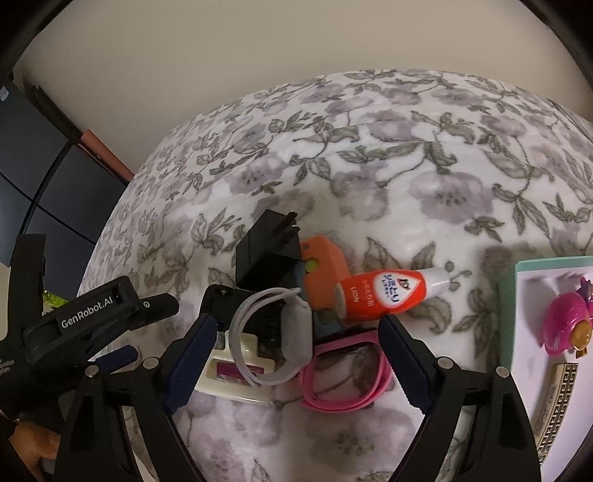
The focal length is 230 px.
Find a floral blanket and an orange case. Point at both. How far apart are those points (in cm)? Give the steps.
Floral blanket: pixel (466, 174), depth ≈ 14.8 cm
Orange case: pixel (332, 270), depth ≈ 14.5 cm
Gap in the image plane ≈ 14.9 cm
Depth gap = 14.8 - 14.5 = 0.3 cm
Straight-line distance = sqrt(gap in the image plane^2 + depth gap^2) = sqrt(14.9^2 + 0.3^2) = 14.9 cm
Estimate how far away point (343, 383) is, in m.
0.129
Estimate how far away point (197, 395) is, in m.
0.164
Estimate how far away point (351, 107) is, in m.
0.250
